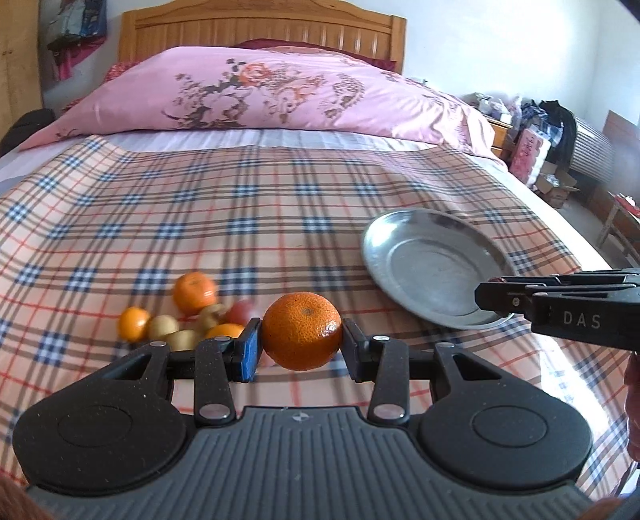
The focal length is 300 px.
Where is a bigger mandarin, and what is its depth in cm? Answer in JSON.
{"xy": [301, 329], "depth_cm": 12.8}
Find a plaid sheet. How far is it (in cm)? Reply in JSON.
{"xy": [101, 230], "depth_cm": 35.8}
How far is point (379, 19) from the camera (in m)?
1.506
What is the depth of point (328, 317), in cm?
13.4
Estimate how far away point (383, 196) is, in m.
0.474
